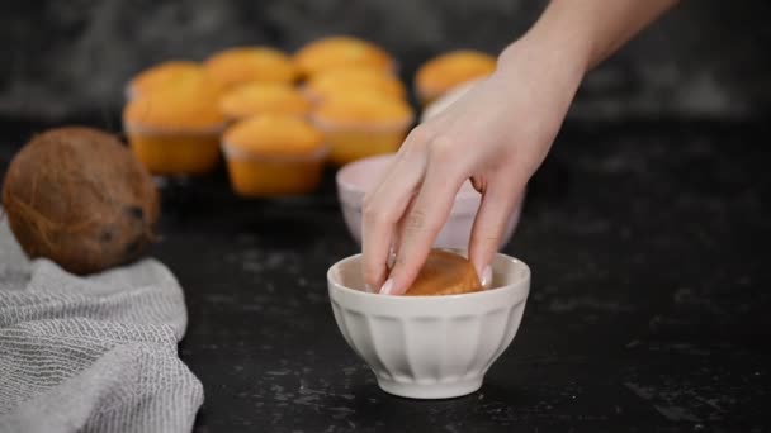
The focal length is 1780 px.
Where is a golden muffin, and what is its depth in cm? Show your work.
Position in the image: (274, 156)
Edge pixels: (225, 153), (323, 157)
Span in pixels = √((323 - 225)² + (157 - 153)²) = 98 px
Real span ≈ 6.9 cm
Distance from the camera = focal length × real span / span in pixels = 1780 × 6.9 / 98 = 125.3 cm
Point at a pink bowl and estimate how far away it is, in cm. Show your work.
Position in the image: (452, 228)
Edge pixels: (337, 184), (512, 231)
Span in pixels = √((512 - 337)² + (231 - 184)²) = 181 px
Real span ≈ 10.7 cm
Distance from the camera = focal length × real span / span in pixels = 1780 × 10.7 / 181 = 105.2 cm
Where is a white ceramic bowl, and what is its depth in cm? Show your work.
Position in the image: (429, 331)
Edge pixels: (340, 331), (518, 326)
Span in pixels = √((518 - 340)² + (331 - 326)²) = 178 px
Real span ≈ 8.5 cm
Distance from the camera = focal length × real span / span in pixels = 1780 × 8.5 / 178 = 85.0 cm
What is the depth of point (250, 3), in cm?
167.9
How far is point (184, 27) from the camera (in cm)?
168.0
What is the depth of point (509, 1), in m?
1.67
